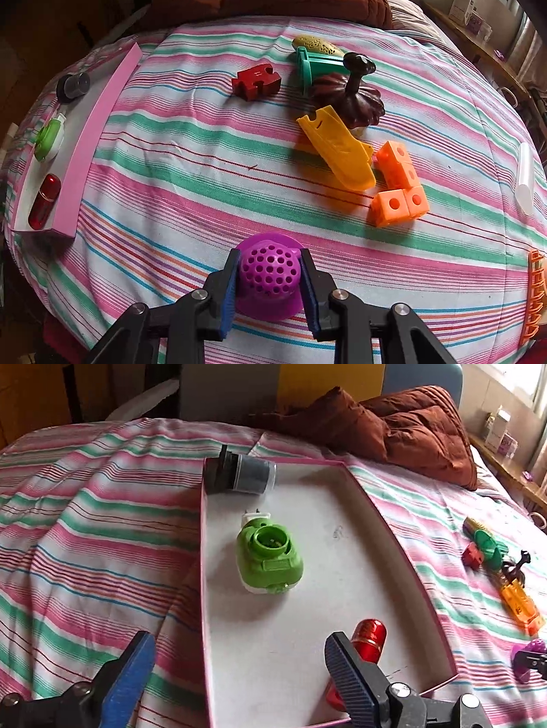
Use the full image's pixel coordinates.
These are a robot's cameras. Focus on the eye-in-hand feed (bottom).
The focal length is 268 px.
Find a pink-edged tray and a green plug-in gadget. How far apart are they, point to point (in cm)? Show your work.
Pink-edged tray: pixel (408, 562), depth ≈ 21.9 cm
Green plug-in gadget: pixel (268, 557), depth ≈ 20.2 cm
Offset in the image plane ≈ 13.8 cm
Depth offset = 21.9 − 20.2 = 1.7 cm
Total distance = √(offset in the image plane² + depth offset²) = √(13.8² + 1.7²) = 13.9 cm
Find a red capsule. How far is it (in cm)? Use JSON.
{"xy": [369, 636], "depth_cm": 16.8}
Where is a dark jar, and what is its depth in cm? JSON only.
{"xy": [241, 472], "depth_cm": 28.0}
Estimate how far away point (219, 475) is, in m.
0.275
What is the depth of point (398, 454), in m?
0.401
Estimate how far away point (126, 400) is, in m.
1.157
